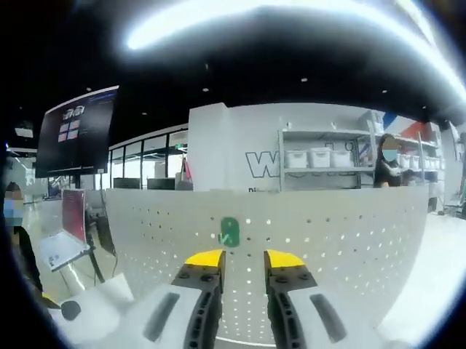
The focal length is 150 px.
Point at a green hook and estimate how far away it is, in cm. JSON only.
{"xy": [229, 232], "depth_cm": 19.8}
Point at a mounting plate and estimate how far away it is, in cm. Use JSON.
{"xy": [342, 247], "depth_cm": 16.4}
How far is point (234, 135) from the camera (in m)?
2.795
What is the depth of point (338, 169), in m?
1.836
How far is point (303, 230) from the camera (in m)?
0.177
